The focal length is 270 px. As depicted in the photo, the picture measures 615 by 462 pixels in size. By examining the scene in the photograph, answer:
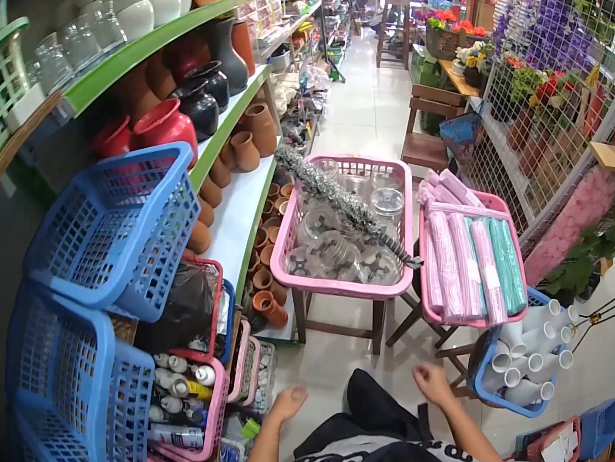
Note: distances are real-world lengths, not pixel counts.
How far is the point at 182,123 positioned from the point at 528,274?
1216 mm

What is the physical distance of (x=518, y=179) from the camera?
876 mm

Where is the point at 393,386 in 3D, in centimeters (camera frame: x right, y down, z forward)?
(44.5, 85.7, 122.9)

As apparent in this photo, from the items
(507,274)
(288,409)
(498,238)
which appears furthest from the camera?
(498,238)

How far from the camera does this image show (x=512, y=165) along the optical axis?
93.1cm

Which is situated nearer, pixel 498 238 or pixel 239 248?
pixel 498 238

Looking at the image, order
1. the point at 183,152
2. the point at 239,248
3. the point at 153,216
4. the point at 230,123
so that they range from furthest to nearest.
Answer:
the point at 239,248
the point at 230,123
the point at 183,152
the point at 153,216

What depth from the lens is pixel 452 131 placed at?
1.26 metres

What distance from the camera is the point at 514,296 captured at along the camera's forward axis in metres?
0.52

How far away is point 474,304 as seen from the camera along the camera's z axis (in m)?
0.52

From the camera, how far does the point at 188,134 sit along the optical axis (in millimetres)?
543

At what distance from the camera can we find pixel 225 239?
978 mm

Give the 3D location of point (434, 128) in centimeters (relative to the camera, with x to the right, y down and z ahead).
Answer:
(108.2, -90.2, 200.9)

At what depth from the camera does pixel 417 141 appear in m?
1.64

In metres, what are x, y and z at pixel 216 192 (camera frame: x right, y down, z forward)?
(-0.365, -0.150, 1.013)

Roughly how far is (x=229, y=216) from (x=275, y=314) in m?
0.47

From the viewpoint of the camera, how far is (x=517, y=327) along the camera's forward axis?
1.986ft

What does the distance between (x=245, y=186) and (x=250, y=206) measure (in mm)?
128

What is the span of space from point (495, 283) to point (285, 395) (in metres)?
0.58

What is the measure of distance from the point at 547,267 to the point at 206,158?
1149 mm

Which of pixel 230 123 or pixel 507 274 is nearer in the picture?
pixel 507 274

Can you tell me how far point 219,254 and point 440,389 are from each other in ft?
2.68

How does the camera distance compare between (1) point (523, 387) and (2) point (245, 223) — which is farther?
(2) point (245, 223)
